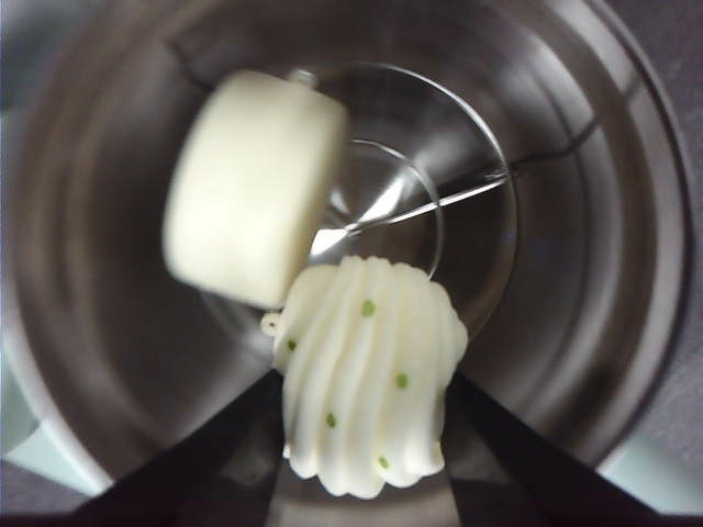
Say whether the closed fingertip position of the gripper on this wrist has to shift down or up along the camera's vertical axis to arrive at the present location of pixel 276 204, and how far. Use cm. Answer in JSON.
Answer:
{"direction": "up", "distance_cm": 4.3}

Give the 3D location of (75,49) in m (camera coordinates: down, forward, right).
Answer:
(-0.044, 0.104, -0.060)

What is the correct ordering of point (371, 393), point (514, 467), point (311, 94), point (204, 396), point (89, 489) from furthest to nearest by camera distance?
point (89, 489), point (204, 396), point (311, 94), point (371, 393), point (514, 467)

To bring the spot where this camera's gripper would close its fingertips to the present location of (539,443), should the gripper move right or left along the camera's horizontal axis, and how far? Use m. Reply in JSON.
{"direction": "right", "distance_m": 0.029}

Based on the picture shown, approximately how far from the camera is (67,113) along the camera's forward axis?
0.365 ft

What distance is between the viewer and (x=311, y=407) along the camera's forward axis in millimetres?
102

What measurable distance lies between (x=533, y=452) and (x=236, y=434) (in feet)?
0.165

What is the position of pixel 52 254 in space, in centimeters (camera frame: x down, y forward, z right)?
(-0.2, 11.9, -7.4)

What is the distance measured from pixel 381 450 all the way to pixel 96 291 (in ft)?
0.279

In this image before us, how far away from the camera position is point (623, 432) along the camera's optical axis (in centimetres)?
11.7

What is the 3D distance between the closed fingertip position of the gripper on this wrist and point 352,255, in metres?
0.087

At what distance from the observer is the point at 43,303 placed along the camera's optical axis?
11.7 cm

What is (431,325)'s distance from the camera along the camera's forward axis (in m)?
0.107

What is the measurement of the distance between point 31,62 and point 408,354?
0.130m

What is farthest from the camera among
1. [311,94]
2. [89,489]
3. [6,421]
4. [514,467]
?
[89,489]

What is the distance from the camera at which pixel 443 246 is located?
0.204 m

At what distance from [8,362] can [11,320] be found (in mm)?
89

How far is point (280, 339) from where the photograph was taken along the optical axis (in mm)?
112

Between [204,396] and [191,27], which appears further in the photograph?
[204,396]

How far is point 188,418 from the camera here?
5.60 inches

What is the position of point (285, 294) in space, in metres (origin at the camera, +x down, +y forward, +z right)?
(0.009, 0.131, -0.020)

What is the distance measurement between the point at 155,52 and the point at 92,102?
0.061 ft

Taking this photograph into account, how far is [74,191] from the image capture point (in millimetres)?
120

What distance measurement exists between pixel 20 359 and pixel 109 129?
0.058m

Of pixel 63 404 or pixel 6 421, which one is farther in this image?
pixel 6 421

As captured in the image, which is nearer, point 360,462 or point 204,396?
point 360,462

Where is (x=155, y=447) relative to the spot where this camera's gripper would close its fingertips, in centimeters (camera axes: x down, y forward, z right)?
(1.9, 0.8, -5.5)
